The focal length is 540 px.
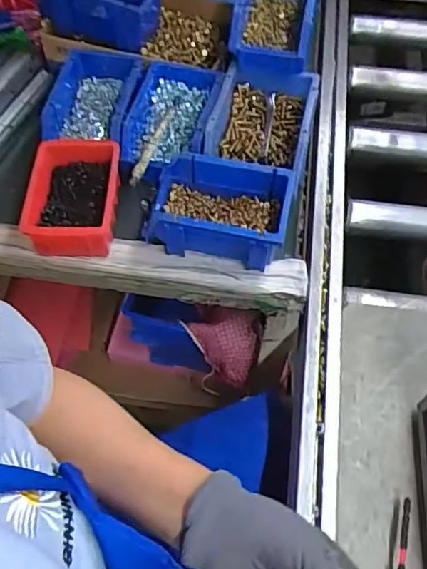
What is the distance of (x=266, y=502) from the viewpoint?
0.366 metres

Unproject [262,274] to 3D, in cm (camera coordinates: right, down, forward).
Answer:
(5.8, -1.2, 63.7)

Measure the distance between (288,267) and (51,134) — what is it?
0.352 metres

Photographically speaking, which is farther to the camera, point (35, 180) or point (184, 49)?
point (184, 49)

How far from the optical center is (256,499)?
0.367 meters

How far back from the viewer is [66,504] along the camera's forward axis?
0.306m

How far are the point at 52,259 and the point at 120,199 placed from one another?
121mm

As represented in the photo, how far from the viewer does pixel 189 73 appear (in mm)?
751

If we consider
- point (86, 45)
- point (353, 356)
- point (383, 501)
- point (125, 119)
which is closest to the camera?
point (383, 501)

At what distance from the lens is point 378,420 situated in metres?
0.572

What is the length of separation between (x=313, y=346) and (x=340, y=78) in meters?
0.466

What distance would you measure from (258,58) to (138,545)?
602mm

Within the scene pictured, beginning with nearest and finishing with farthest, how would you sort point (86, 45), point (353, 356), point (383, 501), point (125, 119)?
1. point (383, 501)
2. point (353, 356)
3. point (125, 119)
4. point (86, 45)

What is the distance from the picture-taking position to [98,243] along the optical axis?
617 millimetres

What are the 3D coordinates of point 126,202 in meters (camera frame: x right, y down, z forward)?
(-0.111, -0.105, 0.697)

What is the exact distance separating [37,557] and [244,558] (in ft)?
0.489

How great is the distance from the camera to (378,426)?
0.569 metres

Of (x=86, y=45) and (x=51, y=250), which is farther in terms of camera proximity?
(x=86, y=45)

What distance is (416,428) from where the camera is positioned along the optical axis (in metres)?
0.573

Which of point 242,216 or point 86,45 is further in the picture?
point 86,45

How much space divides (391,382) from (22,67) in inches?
26.05

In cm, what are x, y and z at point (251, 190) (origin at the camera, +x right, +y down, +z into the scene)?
(4.5, -11.1, 64.5)

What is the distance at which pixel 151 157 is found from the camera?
0.682 meters
